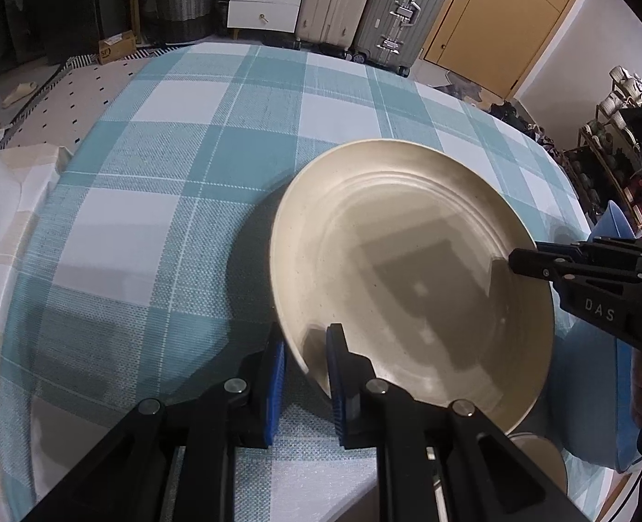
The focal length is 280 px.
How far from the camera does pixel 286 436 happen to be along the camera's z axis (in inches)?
5.32

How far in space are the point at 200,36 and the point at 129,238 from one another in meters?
1.855

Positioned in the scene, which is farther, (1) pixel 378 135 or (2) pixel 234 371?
(1) pixel 378 135

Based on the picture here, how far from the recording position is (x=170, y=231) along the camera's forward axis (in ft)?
0.556

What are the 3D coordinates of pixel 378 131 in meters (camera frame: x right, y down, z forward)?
(0.062, -0.135, 0.271)

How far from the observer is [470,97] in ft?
5.756

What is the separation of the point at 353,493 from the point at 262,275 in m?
0.150

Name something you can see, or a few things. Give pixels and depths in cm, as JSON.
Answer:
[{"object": "teal checked tablecloth", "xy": [185, 162], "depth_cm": 19.6}, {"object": "large cream plate", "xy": [411, 272], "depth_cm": 17.9}]

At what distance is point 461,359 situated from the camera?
0.530 feet

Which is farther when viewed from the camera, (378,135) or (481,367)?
(378,135)

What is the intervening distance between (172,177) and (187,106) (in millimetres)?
99

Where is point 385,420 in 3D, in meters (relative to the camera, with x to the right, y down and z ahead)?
(0.017, 0.040, 0.062)

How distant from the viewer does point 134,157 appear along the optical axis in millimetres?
187

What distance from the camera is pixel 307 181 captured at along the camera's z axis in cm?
16.0

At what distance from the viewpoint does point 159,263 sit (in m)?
0.159

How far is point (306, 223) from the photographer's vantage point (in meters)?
0.164

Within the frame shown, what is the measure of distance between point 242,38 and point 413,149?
1797mm

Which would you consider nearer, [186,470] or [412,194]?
[186,470]
